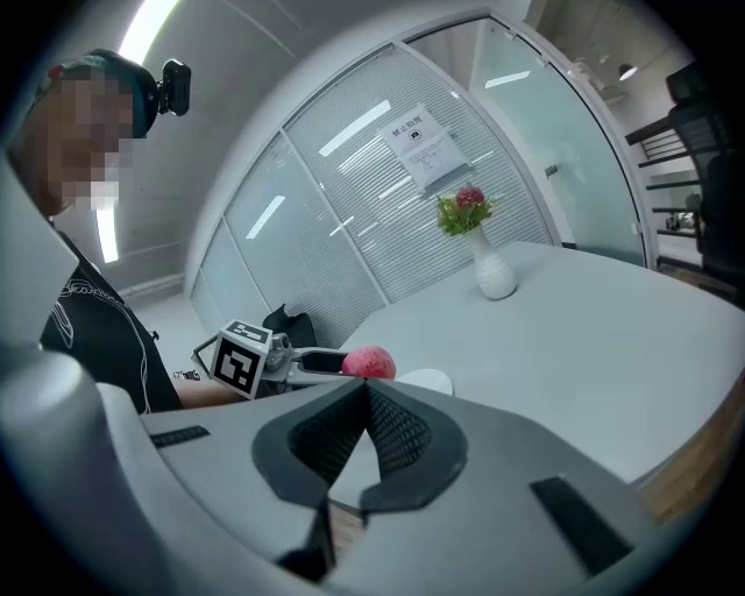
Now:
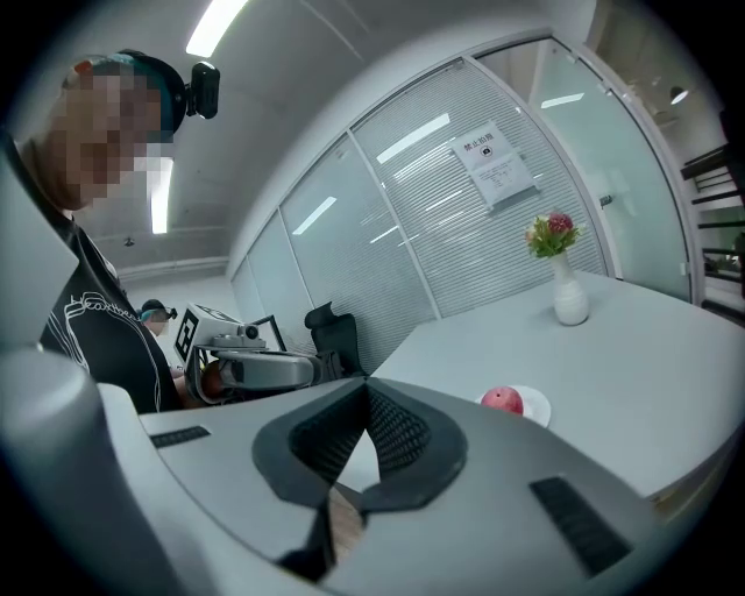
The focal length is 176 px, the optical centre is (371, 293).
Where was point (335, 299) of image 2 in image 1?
[289, 301]
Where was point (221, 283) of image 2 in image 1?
[181, 301]
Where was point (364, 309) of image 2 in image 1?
[317, 306]
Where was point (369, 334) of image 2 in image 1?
[325, 330]
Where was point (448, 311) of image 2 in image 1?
[396, 296]
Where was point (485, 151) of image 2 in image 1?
[414, 135]
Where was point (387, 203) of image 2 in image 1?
[323, 198]
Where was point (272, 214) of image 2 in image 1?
[218, 223]
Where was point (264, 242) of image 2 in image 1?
[215, 253]
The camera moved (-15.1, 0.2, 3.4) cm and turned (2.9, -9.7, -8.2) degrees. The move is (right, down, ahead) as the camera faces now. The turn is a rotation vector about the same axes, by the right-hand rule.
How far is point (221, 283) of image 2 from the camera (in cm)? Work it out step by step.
Match in image 1: (181, 301)
Lens distortion: too large to triangulate
Estimated depth: about 290.5 cm
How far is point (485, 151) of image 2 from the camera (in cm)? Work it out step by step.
Match in image 1: (414, 135)
Lens distortion: too large to triangulate
Estimated depth: about 75.2 cm
